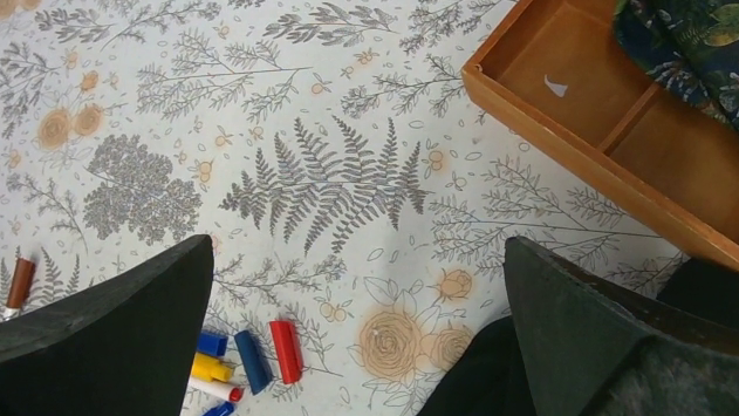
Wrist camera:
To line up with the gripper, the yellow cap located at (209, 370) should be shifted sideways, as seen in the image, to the right.
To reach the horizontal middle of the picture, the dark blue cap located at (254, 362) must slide right.
